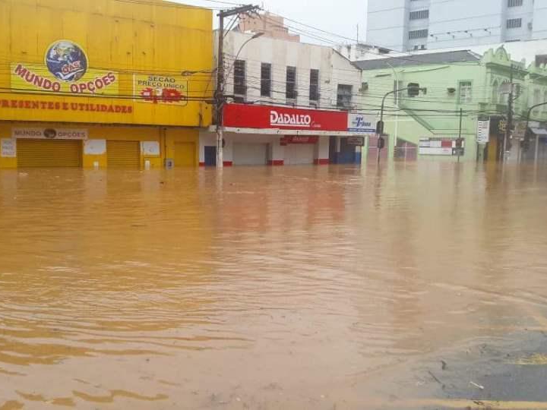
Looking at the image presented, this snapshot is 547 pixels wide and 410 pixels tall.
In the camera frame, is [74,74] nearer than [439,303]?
No

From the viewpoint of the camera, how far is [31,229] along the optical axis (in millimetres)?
9396

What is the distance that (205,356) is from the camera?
413 cm

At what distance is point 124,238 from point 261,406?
19.5 feet

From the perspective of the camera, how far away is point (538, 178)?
28.2 m

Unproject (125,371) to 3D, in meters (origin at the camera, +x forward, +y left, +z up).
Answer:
(3.80, 0.95, -1.07)

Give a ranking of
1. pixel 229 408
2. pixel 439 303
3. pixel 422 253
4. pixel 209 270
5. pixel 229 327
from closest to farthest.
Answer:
pixel 229 408
pixel 229 327
pixel 439 303
pixel 209 270
pixel 422 253

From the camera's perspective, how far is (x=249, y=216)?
463 inches

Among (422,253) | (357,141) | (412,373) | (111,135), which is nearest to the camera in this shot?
(412,373)

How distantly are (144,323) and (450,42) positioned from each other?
263ft

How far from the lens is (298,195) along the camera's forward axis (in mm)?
16749

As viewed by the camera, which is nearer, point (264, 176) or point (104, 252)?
point (104, 252)

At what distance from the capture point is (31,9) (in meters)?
27.8

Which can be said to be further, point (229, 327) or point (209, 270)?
point (209, 270)

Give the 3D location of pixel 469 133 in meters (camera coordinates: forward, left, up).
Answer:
(52.09, -16.76, 6.16)

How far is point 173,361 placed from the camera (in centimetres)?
402

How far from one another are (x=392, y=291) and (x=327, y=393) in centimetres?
262

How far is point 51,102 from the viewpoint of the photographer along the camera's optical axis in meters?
28.6

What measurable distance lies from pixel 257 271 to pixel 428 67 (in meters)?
49.6

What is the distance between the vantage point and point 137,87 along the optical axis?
30923 millimetres

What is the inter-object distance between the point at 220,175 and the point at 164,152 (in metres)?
8.79

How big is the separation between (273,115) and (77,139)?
37.6 ft

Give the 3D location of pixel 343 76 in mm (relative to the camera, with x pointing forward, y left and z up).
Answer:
(40334, -4648, 8637)
